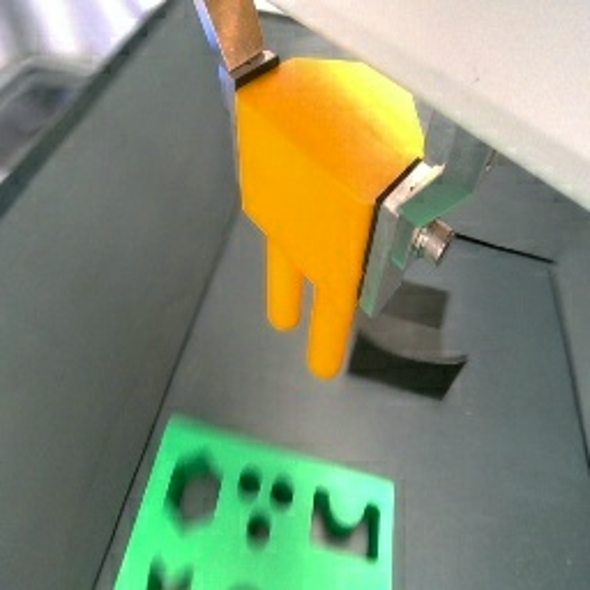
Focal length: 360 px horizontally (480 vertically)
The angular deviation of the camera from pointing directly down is 38°.
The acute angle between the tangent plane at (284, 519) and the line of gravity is 87°.
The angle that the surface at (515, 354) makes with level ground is 0°.
